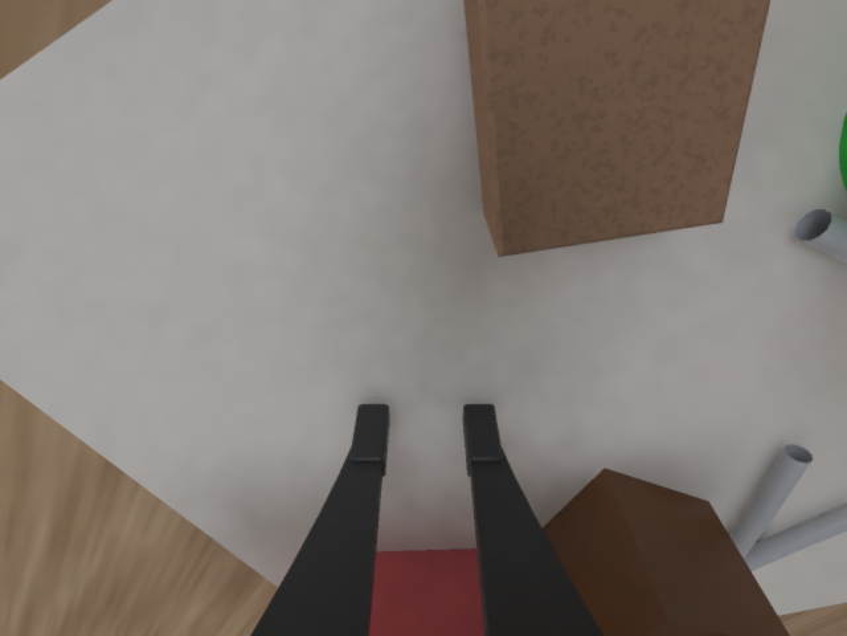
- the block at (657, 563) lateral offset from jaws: 6 cm to the right
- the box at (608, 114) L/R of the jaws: right
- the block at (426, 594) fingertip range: 7 cm
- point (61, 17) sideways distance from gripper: 6 cm to the left
